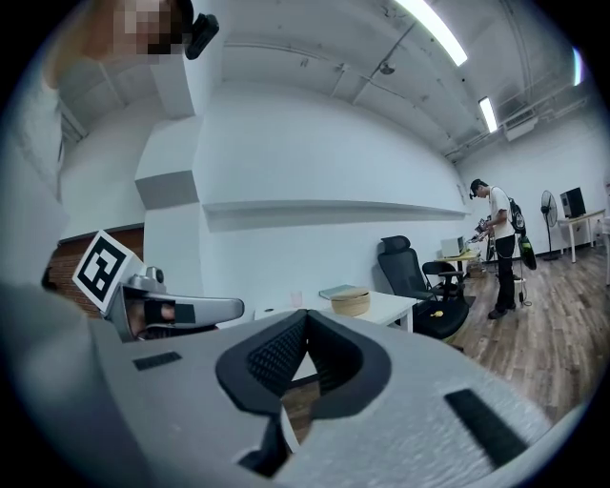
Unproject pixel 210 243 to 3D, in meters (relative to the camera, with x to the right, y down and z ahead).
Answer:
(-0.699, 0.029, 0.923)

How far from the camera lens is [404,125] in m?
2.09

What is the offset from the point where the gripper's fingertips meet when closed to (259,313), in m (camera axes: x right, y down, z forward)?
(-0.302, 0.428, 0.747)

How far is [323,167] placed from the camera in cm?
117.4

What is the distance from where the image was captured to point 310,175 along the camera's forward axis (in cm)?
111.0

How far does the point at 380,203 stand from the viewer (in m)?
1.37

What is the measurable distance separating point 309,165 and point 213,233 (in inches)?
36.63

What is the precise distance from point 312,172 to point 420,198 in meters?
1.66

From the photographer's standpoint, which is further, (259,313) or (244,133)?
(244,133)

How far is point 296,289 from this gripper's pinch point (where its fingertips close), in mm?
1025

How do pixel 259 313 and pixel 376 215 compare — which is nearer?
pixel 259 313

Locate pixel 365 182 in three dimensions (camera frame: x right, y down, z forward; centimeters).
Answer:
(58.2, -56.8, 131.8)

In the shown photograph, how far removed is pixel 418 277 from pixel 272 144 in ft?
6.22

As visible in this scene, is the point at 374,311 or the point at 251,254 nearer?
the point at 374,311

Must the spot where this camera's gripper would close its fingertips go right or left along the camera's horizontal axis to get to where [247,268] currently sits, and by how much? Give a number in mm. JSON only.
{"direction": "left", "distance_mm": 425}

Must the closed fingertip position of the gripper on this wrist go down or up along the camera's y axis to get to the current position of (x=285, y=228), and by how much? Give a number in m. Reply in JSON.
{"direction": "up", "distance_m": 0.143}

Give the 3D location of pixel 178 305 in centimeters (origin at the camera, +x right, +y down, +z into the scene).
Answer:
(-10.7, 5.5, 9.0)

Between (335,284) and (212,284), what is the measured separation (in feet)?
3.15

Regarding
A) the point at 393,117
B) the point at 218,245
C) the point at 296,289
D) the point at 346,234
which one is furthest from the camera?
the point at 393,117

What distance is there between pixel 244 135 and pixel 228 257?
39.09 inches

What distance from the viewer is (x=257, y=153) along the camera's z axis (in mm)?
994

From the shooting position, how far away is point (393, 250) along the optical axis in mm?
1326

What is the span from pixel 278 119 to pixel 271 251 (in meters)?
1.24

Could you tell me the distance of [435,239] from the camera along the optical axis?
192.2 centimetres

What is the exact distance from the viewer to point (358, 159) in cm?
136.2

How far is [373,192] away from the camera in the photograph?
4.362ft

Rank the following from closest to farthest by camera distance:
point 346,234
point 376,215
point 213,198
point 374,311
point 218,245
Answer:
point 374,311, point 213,198, point 218,245, point 346,234, point 376,215
